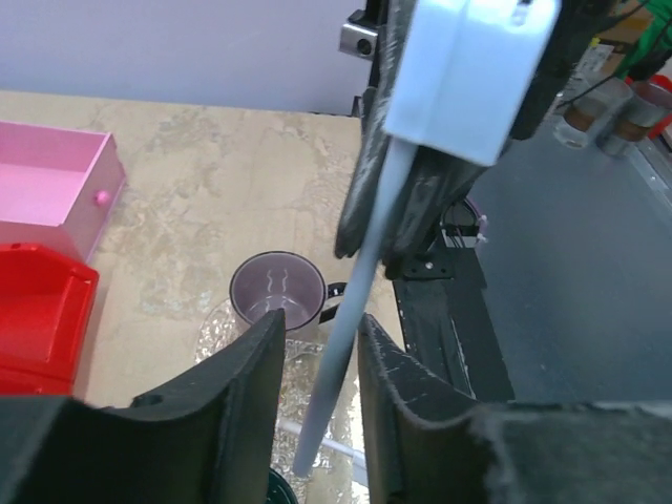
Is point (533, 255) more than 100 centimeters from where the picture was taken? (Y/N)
N
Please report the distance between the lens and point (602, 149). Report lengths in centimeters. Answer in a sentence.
Relative to the camera, point (602, 149) sits at a depth of 76.5 centimeters.
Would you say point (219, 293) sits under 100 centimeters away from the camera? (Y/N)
Y
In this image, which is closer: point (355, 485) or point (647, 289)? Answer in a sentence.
In this photo, of point (355, 485) and point (647, 289), the one closer to the camera is point (355, 485).
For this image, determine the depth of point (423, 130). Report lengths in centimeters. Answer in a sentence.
The z-distance from the camera to point (423, 130) is 8.1 centimeters.
